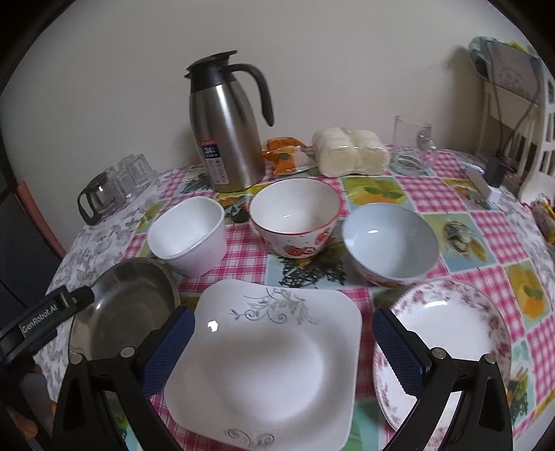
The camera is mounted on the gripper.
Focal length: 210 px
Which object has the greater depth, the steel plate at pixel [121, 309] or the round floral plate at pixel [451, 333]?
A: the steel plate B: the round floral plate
A
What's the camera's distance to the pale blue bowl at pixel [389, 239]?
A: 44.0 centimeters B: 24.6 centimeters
B
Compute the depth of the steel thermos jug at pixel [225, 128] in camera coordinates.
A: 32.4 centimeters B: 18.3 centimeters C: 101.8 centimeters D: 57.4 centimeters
A
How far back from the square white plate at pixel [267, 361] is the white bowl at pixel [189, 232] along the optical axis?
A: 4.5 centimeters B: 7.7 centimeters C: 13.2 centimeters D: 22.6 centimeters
C
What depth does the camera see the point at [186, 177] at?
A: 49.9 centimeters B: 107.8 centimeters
A
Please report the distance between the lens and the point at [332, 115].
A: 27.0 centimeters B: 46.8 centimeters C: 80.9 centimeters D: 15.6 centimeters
B
